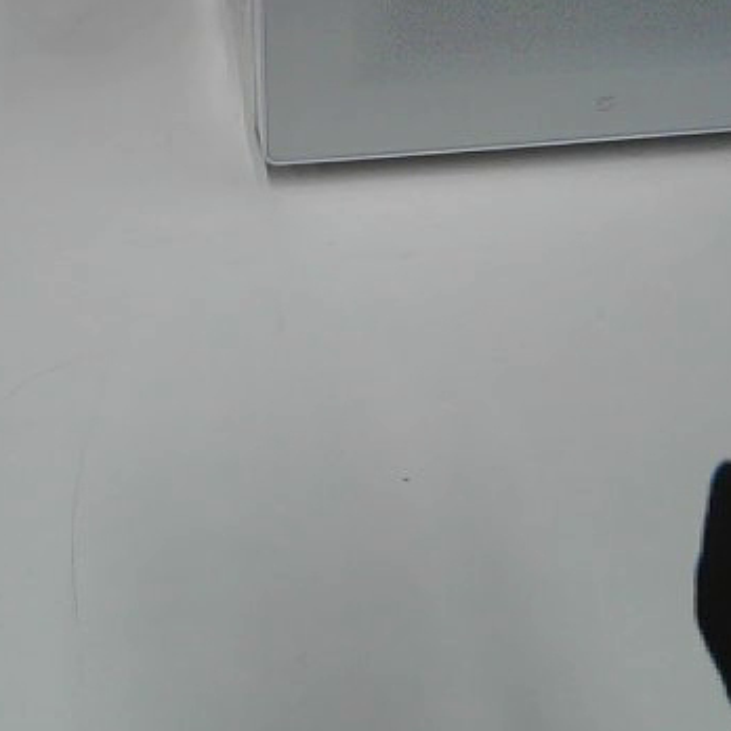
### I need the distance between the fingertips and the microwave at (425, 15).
414 millimetres.

